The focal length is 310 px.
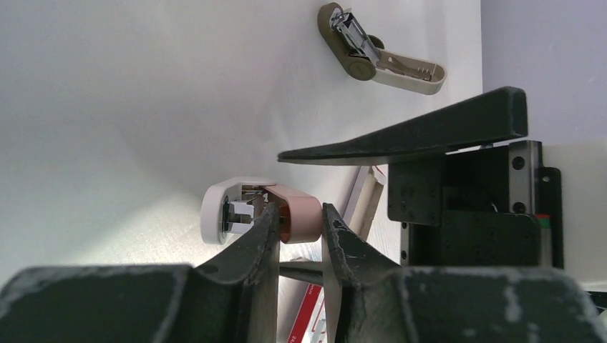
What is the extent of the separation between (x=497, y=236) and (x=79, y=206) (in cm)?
18.2

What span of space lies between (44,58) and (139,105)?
3.7cm

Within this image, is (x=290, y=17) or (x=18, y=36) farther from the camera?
(x=290, y=17)

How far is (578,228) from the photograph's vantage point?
4.99 inches

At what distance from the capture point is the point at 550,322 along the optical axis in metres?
0.030

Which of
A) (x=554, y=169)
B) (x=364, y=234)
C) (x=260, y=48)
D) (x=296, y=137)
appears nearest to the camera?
(x=554, y=169)

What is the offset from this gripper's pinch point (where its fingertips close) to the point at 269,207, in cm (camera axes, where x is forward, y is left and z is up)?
(-1.6, 1.4, 0.3)

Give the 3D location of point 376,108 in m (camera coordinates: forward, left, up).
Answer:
(0.304, -0.069, 0.064)

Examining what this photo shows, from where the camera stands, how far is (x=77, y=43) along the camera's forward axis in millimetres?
123

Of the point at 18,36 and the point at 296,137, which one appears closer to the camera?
the point at 18,36

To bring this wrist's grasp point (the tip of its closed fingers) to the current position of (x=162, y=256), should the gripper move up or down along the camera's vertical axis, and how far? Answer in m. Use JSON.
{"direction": "down", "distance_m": 0.025}

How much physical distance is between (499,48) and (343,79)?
1.712 ft

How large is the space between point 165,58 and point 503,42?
669mm

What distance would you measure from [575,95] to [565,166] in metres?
0.607

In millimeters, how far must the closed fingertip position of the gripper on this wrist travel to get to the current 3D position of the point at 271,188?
21

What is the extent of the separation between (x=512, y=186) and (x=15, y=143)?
0.664ft

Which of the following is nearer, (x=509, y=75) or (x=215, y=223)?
(x=215, y=223)

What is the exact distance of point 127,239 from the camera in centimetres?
14.3

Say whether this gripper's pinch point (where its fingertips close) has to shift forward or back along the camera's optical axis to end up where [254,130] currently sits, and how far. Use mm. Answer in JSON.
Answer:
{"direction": "forward", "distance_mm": 44}

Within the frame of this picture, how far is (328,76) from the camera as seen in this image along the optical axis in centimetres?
24.4

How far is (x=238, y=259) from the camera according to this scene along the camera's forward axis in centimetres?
8.1

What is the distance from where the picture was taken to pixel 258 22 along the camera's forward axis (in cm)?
18.8

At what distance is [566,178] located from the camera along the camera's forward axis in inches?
5.16

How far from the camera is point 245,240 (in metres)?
0.096

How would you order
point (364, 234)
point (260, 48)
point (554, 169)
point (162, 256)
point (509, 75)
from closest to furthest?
point (554, 169) → point (162, 256) → point (260, 48) → point (364, 234) → point (509, 75)

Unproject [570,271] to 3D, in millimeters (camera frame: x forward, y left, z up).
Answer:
(127, -109, -40)

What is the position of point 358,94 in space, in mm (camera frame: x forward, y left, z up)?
(278, -48, 72)
